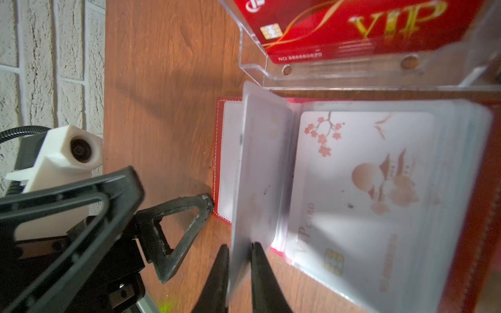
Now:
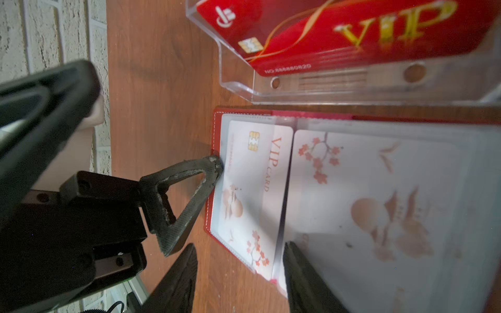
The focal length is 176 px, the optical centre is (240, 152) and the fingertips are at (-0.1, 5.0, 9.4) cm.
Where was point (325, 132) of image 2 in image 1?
[329, 112]
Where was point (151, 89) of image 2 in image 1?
[155, 75]
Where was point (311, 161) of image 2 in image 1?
[316, 138]
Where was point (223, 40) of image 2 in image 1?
[246, 25]
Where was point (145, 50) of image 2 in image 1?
[149, 36]
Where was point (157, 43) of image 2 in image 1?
[164, 29]
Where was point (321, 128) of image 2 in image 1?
[325, 109]
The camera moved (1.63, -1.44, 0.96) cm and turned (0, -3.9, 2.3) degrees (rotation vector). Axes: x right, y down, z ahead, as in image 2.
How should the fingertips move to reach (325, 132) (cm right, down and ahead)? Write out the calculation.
In image 1: (329, 112)
Lens distortion: small
With the camera's turn undone = (329, 112) rotated by (0, 3.9, -2.3) degrees = (343, 107)
Parallax in y = 107 - 132 = -25 px
Pixels from centre = 107 - 152 = -45 px
Depth = (focal length * move down - pixels from centre * move ahead) / parallax = (176 * (-1.44) - (-45) * 0.96) / (-25) = (-253.44 - (-43.2)) / (-25) = -210.24 / (-25) = 8.4 cm
Right of the camera = (x - centre x) * depth / focal length = (325 - 240) * 8.4 / 176 = 4.1 cm
Down from the camera = (y - centre y) * depth / focal length = (132 - 152) * 8.4 / 176 = -1.0 cm
From the fingertips = (right, down, depth) - fingertips = (4.1, -1.0, 8.4) - (-0.1, 5.0, 9.4) = (4.2, -6.0, -1.0) cm
Between the fingers? no
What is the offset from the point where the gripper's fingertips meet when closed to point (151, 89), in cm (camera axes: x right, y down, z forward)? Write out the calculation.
In image 1: (155, 75)
Lens distortion: small
With the camera's turn undone = (155, 75) rotated by (0, 3.9, -2.3) degrees = (166, 80)
Parallax in x = 166 - 151 = 15 px
Pixels from centre = 166 - 240 = -74 px
Depth = (focal length * move right - pixels from centre * move ahead) / parallax = (176 * 1.63 - (-74) * 0.96) / 15 = (286.88 - (-71.04)) / 15 = 357.92 / 15 = 23.9 cm
Right of the camera: about -12.0 cm
Down from the camera: about -8.0 cm
From the fingertips = (right, down, depth) - fingertips = (-12.0, -8.0, 23.9) - (-0.1, 5.0, 9.4) = (-11.9, -13.0, 14.5) cm
Between the fingers? no
